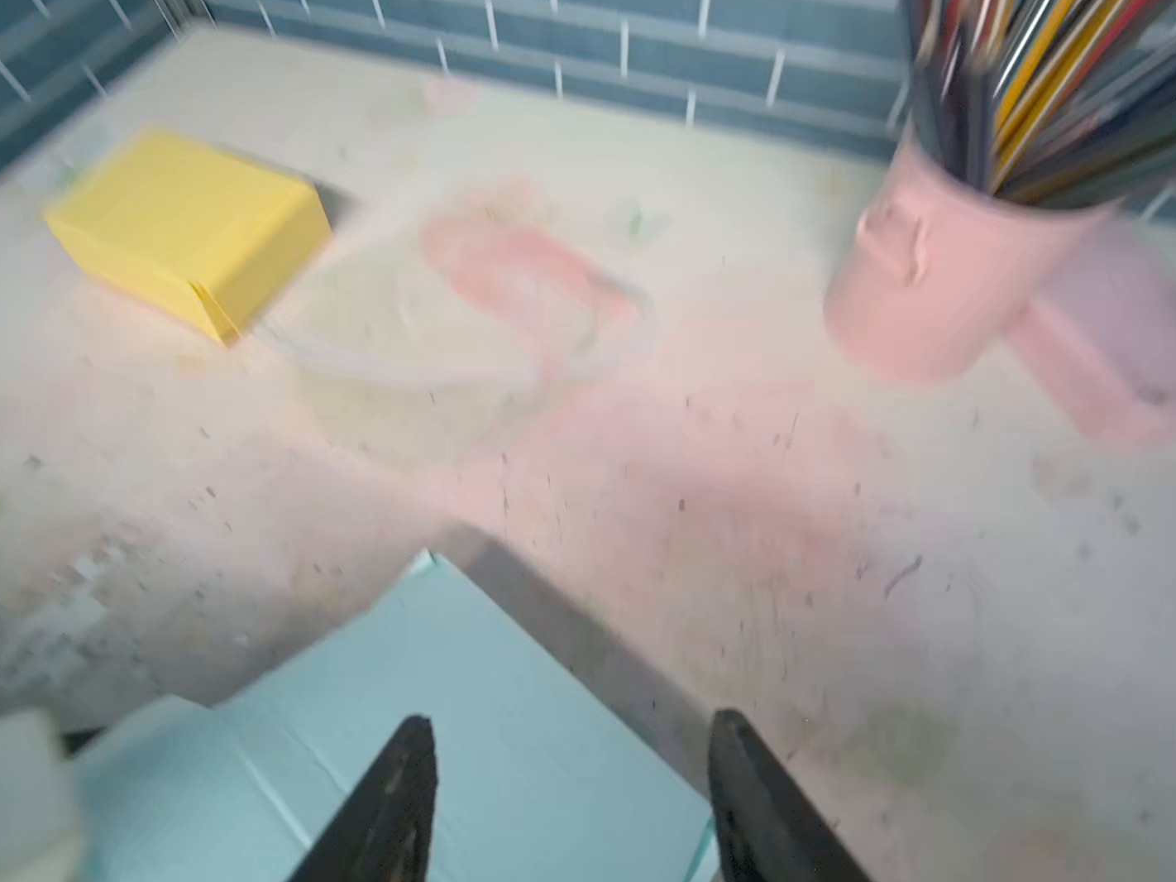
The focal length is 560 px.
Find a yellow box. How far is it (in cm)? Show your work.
Pixel: (178, 222)
Edge pixels: (91, 171), (291, 276)
Apparent size = √((291 − 91)² + (276 − 171)²) = 226 px
Actual size ≈ 16.3 cm
Distance = focal length × actual size ÷ apparent size = 560 × 16.3 ÷ 226 = 40.4 cm
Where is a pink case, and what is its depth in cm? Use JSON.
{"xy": [1154, 373], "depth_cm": 29.4}
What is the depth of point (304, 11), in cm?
57.3
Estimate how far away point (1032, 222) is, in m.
0.235
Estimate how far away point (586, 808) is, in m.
0.208
